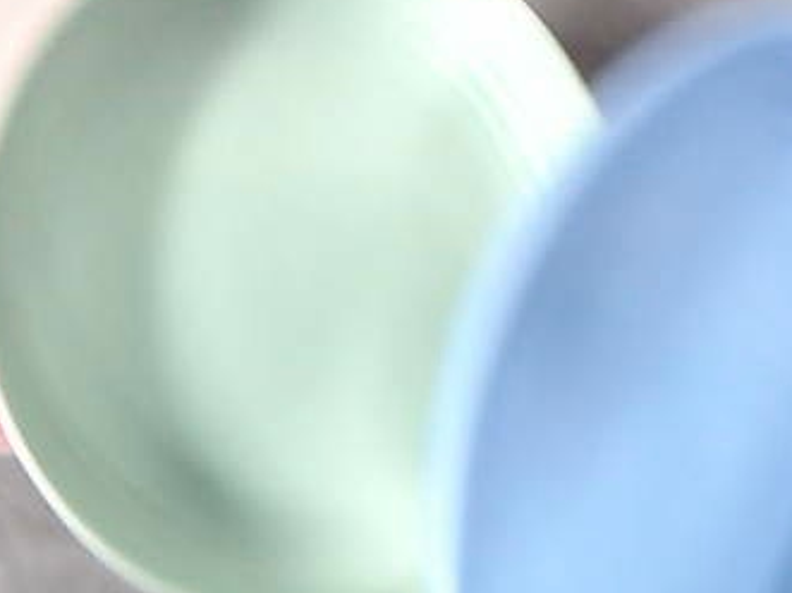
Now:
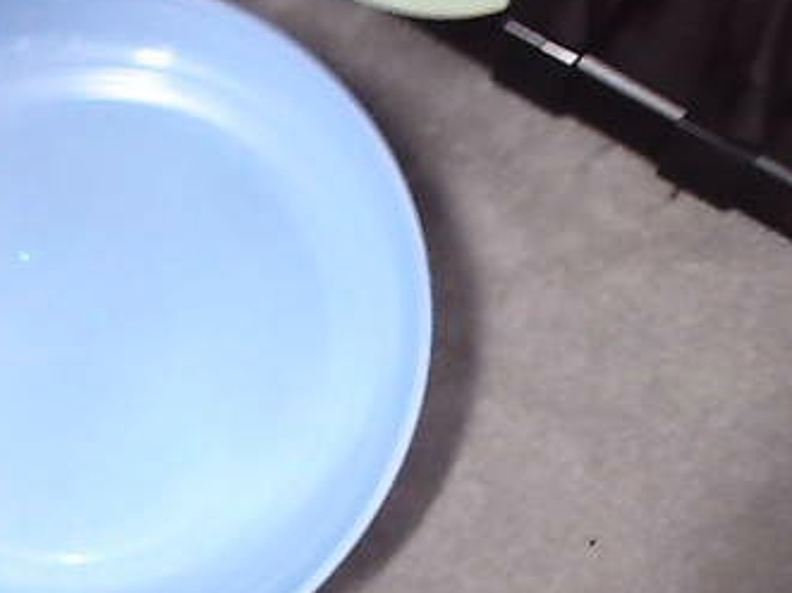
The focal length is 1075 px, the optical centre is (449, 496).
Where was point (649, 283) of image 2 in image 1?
out of view
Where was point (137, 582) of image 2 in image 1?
out of view
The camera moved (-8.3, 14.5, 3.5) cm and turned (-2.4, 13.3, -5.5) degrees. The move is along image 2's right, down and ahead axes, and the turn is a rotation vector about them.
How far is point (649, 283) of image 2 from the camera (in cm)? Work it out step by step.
Match in image 1: out of view, so can't triangulate
Estimated depth ~ 31.1 cm
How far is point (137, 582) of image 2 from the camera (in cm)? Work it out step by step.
Match in image 1: out of view, so can't triangulate
Estimated depth ~ 28.7 cm
